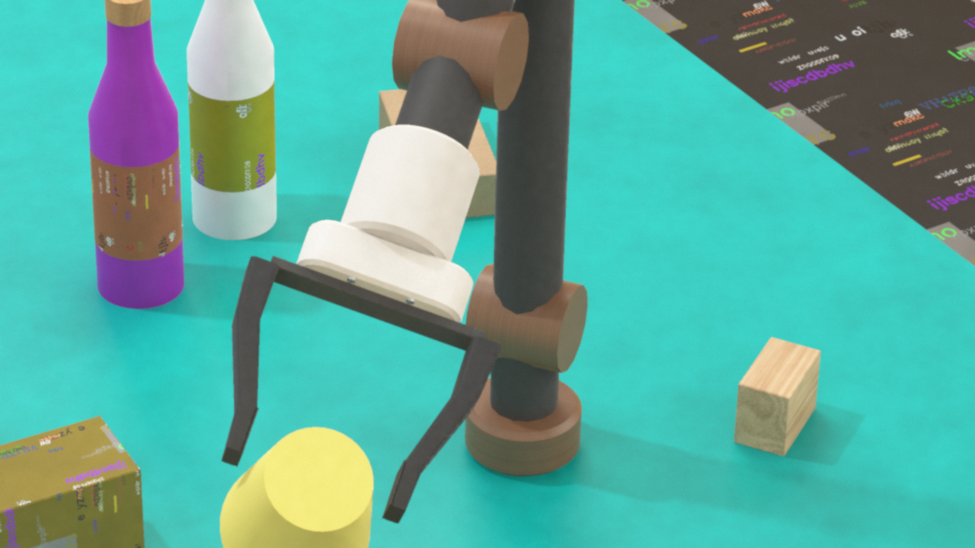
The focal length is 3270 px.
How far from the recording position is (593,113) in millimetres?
2462

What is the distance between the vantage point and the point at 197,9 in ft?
8.466

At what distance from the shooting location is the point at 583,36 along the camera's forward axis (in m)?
2.558

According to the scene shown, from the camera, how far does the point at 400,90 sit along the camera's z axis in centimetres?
241.6

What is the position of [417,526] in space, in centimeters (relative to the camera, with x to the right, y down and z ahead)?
(-4.4, 15.8, 204.7)

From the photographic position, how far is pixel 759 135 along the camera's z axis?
2441mm

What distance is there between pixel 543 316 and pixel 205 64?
0.350m

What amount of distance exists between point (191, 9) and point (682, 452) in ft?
2.203

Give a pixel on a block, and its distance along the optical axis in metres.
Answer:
[777, 396], 2.091 metres

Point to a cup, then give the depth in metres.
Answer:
(302, 495), 1.696 metres

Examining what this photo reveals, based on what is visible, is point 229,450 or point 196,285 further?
point 196,285

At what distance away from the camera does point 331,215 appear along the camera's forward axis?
2.340 meters

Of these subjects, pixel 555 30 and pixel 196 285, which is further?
pixel 196 285

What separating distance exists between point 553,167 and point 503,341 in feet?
0.419

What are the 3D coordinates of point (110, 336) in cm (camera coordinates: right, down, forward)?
(-25.5, 4.2, 220.9)

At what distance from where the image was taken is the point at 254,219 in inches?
90.77

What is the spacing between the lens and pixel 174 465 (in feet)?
6.868

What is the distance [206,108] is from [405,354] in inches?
8.86

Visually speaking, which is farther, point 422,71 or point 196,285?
point 196,285
